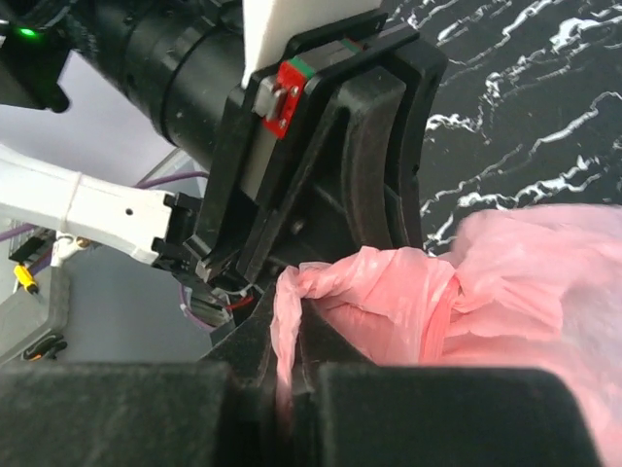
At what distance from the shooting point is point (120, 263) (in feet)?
2.267

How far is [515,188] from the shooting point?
39.3 cm

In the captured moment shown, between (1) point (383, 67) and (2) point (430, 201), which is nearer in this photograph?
(1) point (383, 67)

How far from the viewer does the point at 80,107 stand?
0.612 m

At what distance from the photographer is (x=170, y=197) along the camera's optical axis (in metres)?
0.402

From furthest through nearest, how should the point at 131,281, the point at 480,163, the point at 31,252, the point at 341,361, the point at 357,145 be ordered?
1. the point at 31,252
2. the point at 131,281
3. the point at 480,163
4. the point at 357,145
5. the point at 341,361

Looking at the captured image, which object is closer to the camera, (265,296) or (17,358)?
(265,296)

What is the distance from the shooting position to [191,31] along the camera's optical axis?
5.48 inches

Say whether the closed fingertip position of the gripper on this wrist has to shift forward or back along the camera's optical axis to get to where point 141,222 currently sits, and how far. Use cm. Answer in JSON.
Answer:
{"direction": "forward", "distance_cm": 23.4}

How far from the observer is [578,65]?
1.329 ft

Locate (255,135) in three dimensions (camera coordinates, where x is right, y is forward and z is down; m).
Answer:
(-0.016, 0.119, -0.028)

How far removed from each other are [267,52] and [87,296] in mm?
721

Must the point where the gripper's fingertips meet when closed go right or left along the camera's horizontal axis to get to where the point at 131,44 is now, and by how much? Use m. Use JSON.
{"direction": "left", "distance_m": 0.054}

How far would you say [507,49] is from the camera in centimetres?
45.2

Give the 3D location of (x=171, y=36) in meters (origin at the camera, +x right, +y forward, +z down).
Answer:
(-0.047, 0.141, -0.067)

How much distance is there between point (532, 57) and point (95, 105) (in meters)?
0.579

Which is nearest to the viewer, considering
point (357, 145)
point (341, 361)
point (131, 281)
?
point (341, 361)

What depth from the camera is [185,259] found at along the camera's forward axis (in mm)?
396

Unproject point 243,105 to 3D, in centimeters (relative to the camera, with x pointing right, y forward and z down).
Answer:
(-1.8, 11.2, -3.4)

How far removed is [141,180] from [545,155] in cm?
63.4

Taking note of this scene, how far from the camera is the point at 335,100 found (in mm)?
107

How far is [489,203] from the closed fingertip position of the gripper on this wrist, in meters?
0.310

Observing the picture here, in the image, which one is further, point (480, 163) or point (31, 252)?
point (31, 252)

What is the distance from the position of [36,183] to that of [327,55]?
0.337 m

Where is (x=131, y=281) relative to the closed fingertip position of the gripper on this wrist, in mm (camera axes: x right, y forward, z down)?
(-277, 506, 56)

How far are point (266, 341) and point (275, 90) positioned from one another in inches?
2.39

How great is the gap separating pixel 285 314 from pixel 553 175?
0.356 m
